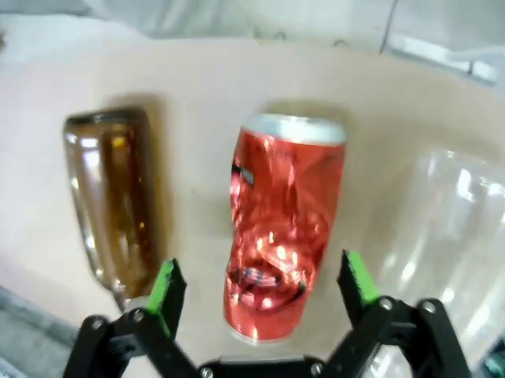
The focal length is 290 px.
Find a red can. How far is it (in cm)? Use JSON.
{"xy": [288, 159], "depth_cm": 13.3}
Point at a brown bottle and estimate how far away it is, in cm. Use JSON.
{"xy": [107, 142], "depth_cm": 16.0}
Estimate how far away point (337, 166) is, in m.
0.141
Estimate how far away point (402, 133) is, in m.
0.140
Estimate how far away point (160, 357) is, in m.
0.074
